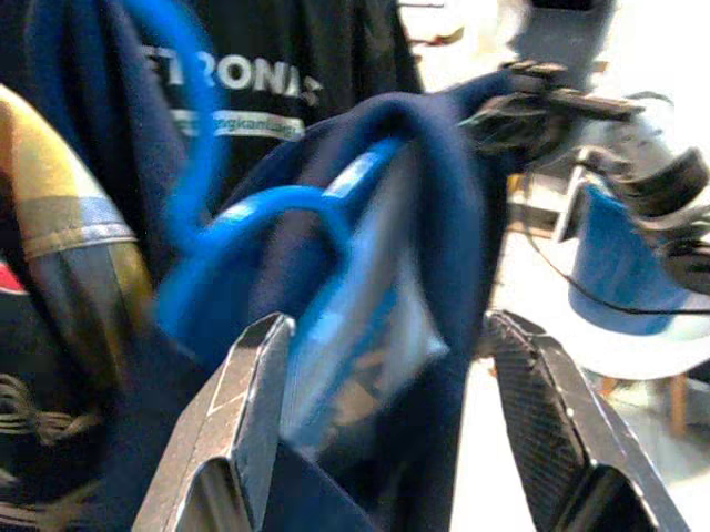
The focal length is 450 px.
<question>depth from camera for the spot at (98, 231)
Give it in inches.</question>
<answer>6.3</answer>
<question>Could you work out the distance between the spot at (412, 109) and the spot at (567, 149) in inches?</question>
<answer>4.9</answer>
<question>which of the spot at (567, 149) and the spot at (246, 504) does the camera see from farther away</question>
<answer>spot at (567, 149)</answer>
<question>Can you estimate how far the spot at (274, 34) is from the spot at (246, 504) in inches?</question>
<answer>18.7</answer>
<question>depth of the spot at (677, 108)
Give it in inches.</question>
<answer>11.7</answer>
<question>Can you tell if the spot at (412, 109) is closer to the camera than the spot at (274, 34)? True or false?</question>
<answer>true</answer>
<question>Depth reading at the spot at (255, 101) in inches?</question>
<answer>18.3</answer>
